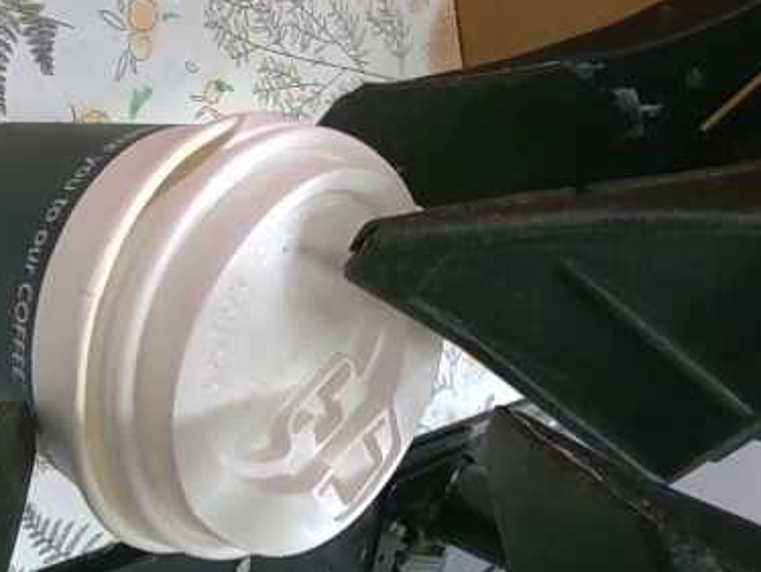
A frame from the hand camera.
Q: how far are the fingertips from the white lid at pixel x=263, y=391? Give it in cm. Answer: 0.8
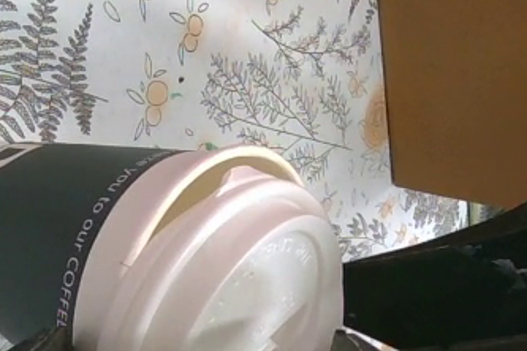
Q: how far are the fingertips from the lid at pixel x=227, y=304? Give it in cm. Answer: 1.4
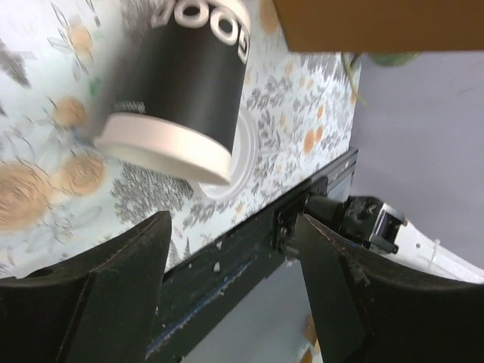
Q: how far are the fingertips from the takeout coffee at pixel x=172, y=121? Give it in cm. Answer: 5.7
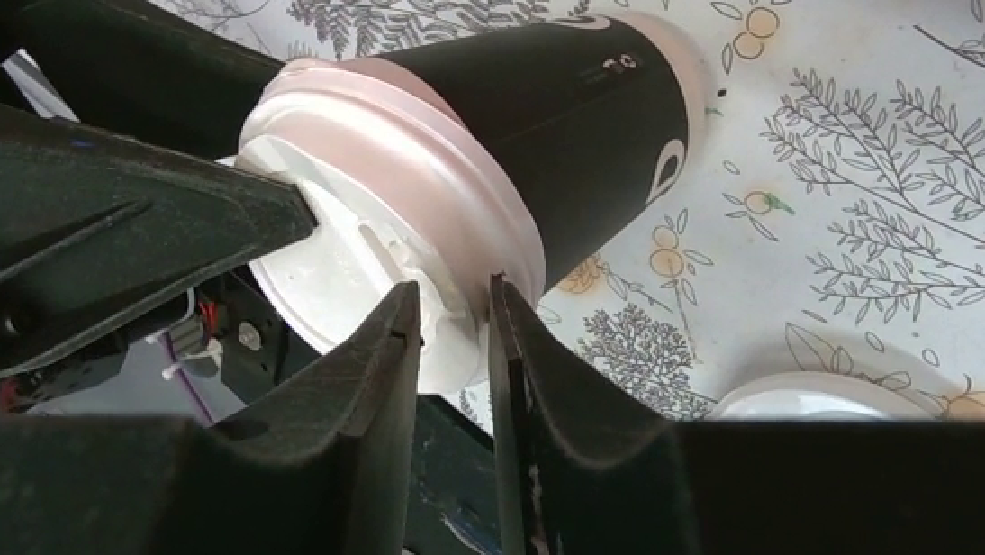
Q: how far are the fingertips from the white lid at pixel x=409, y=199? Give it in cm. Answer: 2.3
